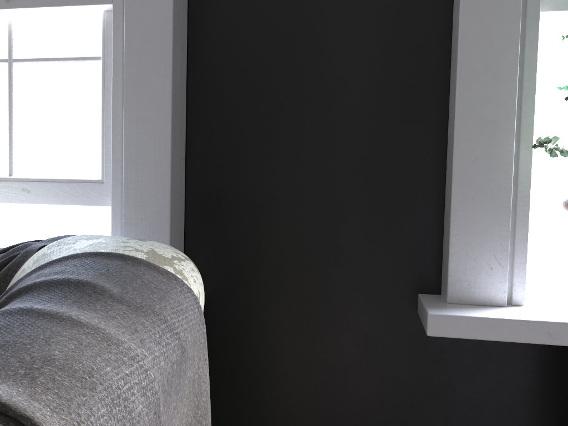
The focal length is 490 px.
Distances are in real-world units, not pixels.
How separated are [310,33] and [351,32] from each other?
0.15 m

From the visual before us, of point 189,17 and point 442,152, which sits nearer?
point 442,152

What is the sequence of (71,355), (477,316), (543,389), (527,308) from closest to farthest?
(71,355) → (477,316) → (527,308) → (543,389)

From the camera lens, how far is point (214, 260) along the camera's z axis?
183cm

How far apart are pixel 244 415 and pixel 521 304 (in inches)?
41.3

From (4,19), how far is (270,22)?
1049mm

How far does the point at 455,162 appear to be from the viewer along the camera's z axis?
5.03 feet

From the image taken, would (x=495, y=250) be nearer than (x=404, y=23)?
Yes

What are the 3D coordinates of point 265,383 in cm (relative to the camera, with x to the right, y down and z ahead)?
(-7, 59, 182)

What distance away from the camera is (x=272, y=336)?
1807 millimetres

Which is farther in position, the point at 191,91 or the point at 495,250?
the point at 191,91

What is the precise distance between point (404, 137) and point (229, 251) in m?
0.74

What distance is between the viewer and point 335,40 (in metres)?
1.72

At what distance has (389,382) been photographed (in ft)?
5.71

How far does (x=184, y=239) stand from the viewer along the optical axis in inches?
72.8

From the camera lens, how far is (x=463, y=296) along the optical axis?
1.55m

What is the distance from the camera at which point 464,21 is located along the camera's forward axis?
1.51 metres

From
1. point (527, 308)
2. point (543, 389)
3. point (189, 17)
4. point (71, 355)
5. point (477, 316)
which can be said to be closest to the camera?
point (71, 355)

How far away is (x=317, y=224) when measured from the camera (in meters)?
1.76

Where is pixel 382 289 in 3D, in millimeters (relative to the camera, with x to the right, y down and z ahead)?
(346, 233, 1728)

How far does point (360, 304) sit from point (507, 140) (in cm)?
72

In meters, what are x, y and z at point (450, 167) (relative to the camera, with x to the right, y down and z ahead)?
(0.54, -0.18, 1.58)

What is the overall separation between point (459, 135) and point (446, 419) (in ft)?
3.19
